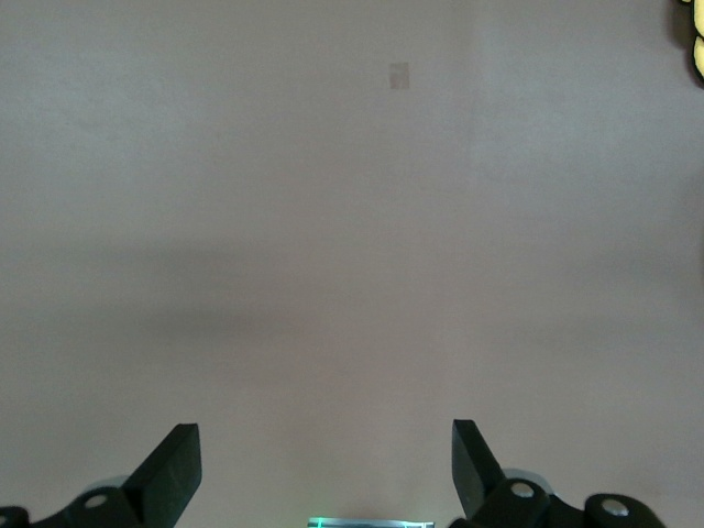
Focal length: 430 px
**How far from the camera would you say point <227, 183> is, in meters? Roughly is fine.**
0.54 m.

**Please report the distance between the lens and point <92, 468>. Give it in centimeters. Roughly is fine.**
Roughly 62 cm.

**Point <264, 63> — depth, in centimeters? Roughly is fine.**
51 cm or so.

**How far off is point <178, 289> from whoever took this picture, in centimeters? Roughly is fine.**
About 57 cm.

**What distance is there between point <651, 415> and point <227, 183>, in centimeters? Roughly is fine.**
Roughly 67 cm.

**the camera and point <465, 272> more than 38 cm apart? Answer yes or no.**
Yes

